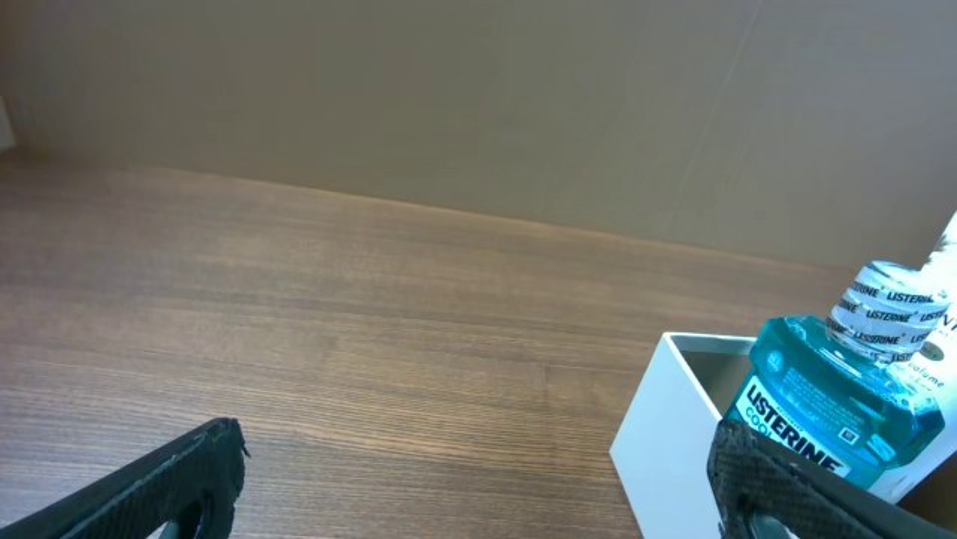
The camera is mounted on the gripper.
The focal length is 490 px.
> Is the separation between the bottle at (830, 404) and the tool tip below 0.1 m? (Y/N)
N
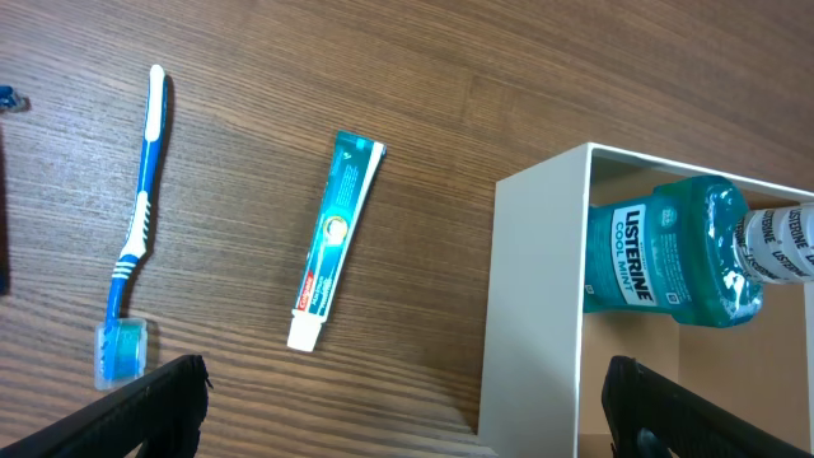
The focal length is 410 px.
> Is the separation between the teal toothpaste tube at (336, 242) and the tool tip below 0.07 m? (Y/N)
N
